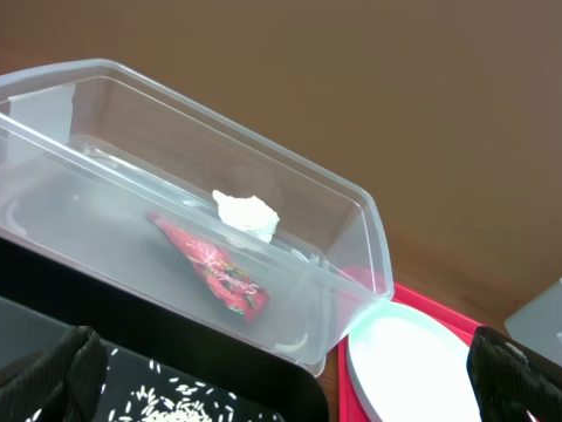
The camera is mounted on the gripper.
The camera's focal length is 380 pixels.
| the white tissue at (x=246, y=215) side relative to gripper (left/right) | Left |
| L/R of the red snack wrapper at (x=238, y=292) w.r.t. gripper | Left |
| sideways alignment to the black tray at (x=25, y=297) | Left by 171 mm |
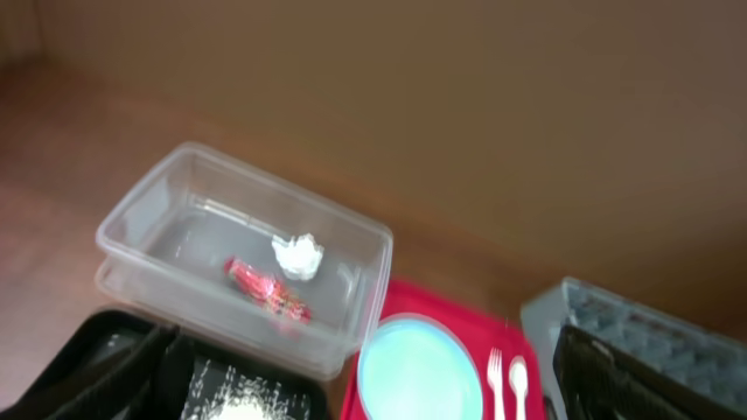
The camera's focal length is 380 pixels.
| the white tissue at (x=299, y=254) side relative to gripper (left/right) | Left |
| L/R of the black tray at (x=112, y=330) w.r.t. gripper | Left |
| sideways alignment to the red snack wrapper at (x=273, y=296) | Left by 135 mm |
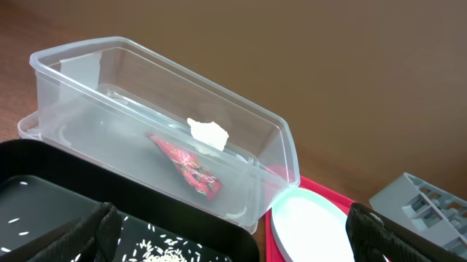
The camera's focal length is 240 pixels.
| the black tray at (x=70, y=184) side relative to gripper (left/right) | Left |
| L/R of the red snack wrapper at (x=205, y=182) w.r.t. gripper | Left |
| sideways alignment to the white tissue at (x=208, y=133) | Left by 41 mm |
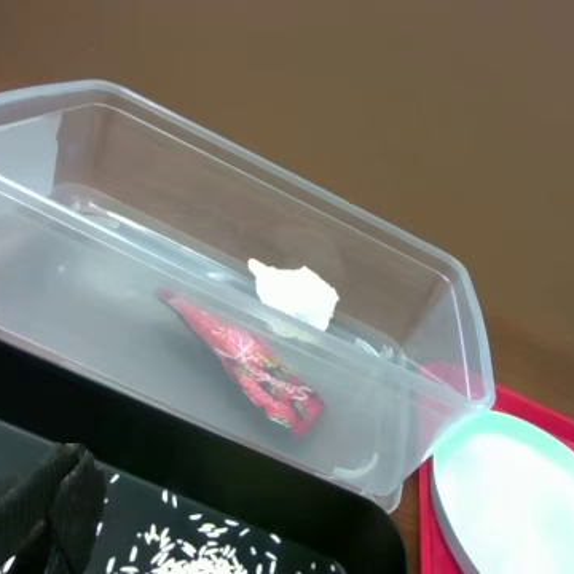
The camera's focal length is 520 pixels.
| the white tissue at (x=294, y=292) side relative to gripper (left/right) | Left |
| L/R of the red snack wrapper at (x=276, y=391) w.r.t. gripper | Left |
